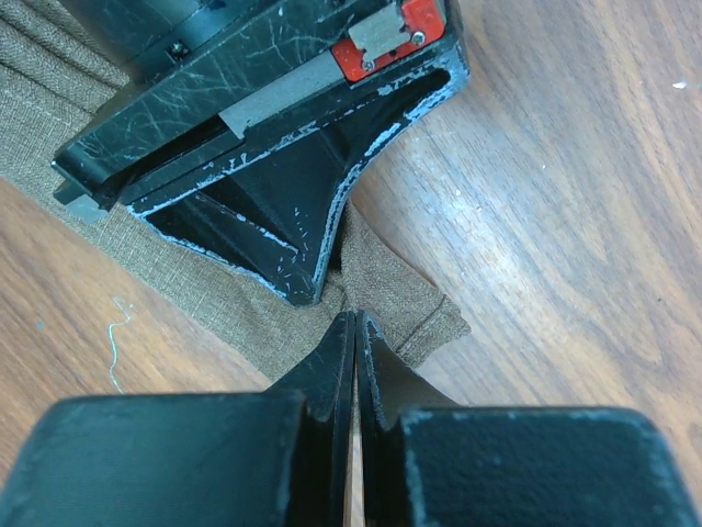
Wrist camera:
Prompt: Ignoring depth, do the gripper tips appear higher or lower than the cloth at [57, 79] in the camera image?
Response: Lower

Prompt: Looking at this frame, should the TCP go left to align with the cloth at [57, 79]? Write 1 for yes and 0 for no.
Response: 1

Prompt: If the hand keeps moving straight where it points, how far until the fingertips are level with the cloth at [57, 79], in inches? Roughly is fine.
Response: Roughly 4 in

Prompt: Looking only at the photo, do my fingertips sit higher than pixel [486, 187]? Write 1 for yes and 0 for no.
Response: 0

